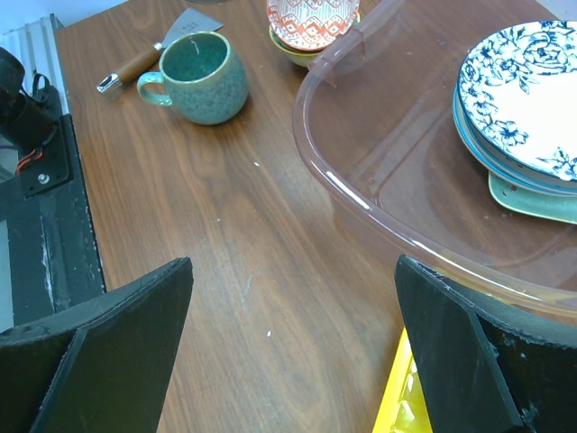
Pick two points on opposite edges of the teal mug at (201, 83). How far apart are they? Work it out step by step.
True size ≈ 11.7 cm
Endpoints: (165, 50), (235, 114)
Size in pixels = √((235 − 165)² + (114 − 50)²) = 95 px
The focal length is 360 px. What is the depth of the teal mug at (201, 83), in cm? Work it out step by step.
Depth = focal length × true size ÷ size in pixels = 360 × 11.7 ÷ 95 = 44.3 cm
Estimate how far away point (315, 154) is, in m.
0.269
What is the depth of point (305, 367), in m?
0.357
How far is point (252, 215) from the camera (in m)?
0.435
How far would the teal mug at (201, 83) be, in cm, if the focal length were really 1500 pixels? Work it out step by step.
Depth = focal length × true size ÷ size in pixels = 1500 × 11.7 ÷ 95 = 184.7 cm
